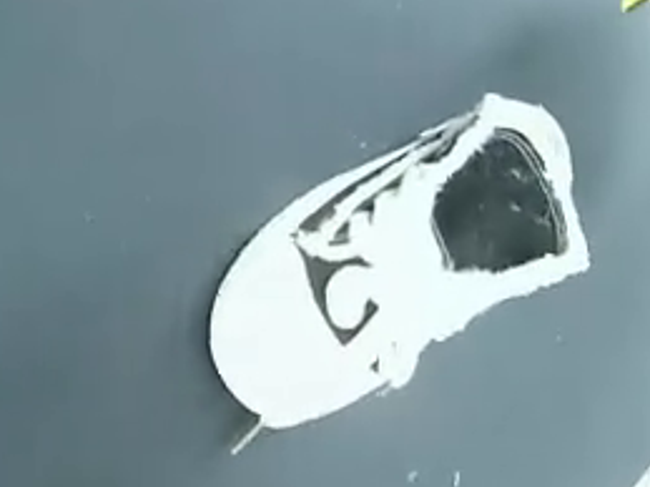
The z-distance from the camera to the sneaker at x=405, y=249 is 23.2cm.
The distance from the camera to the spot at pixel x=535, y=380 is 34.1cm.
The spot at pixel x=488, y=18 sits 40.4cm from the camera.
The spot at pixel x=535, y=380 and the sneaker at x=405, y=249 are 17.8cm apart.
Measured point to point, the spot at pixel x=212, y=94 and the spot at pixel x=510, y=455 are 29.3cm apart.
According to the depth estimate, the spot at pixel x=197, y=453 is 25.3cm from the camera.
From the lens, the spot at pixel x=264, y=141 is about 30.5cm away.
